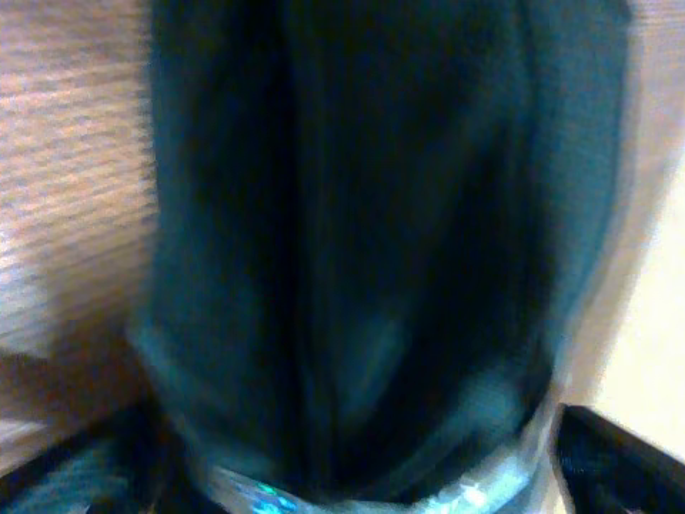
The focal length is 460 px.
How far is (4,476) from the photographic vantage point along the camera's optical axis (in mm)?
64

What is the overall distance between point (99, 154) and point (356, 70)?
0.169 feet

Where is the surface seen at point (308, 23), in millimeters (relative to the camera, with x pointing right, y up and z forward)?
(-6, 44, 88)

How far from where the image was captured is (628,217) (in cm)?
24.9

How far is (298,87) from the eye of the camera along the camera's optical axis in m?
0.09

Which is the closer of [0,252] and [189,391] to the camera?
[0,252]

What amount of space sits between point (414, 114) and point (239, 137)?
41 millimetres

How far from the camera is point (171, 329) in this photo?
96 millimetres

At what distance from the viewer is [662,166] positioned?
0.25 meters

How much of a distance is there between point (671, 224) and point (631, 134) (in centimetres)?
11.2

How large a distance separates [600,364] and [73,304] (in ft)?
1.20

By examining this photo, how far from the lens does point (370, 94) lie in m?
0.10

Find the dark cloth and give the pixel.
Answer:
[354,214]

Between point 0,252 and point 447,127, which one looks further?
point 447,127

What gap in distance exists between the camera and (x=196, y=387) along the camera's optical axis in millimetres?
98

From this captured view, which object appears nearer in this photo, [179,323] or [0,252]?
[0,252]

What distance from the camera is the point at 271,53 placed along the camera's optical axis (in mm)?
87

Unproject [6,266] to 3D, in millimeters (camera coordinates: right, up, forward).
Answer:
(-54, -1, 77)
